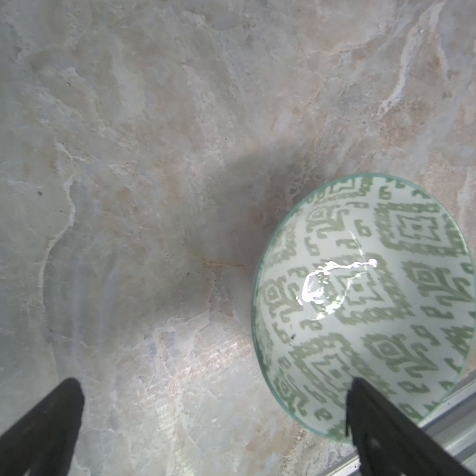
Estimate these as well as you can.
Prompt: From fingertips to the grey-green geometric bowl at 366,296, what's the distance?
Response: 12.6 cm

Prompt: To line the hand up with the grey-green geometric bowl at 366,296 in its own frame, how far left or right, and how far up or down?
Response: 9.6 cm to the right, 2.4 cm down

